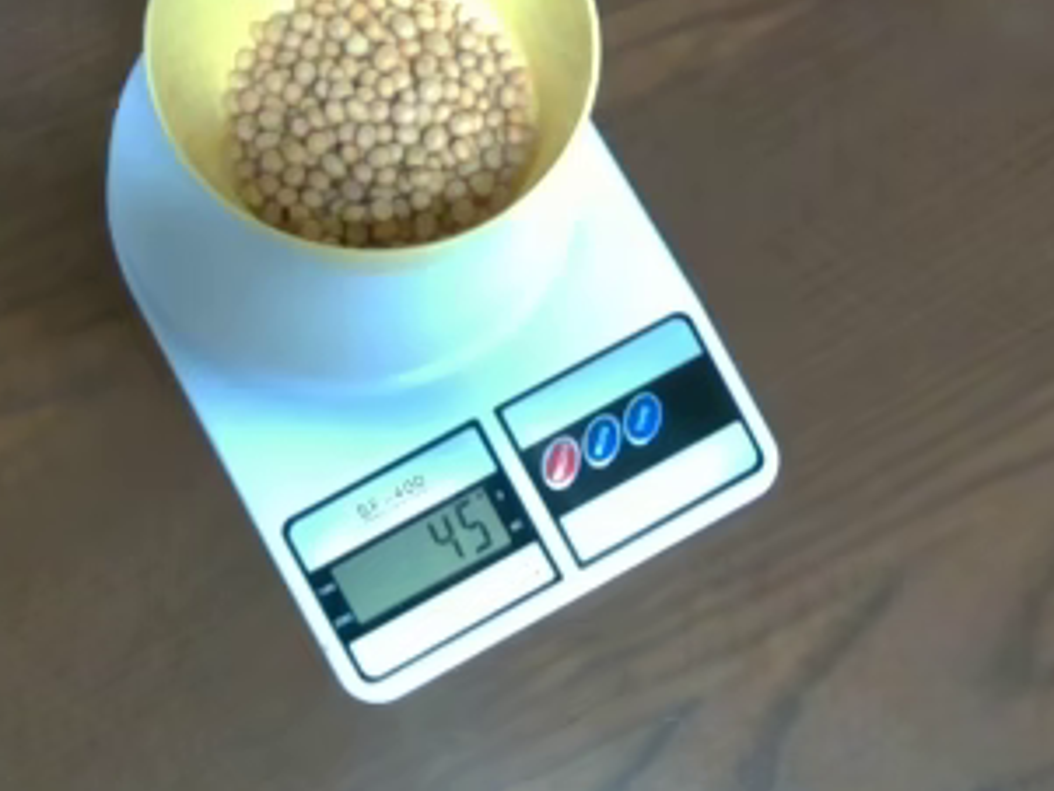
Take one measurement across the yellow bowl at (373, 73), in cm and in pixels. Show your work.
Actual size ~ 11.8 cm
Opposite edges: (148, 73), (597, 73)
Size in the image = 597 - 148 = 449 px
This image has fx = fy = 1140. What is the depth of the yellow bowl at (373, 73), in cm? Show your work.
Depth = focal length * actual size / size in the image = 1140 * 11.8 / 449 = 30.0 cm
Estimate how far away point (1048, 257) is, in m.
0.38
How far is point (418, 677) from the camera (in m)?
0.34
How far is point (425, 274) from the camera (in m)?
0.32
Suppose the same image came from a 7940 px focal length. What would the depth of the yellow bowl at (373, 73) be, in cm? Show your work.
Depth = focal length * actual size / size in the image = 7940 * 11.8 / 449 = 208.7 cm
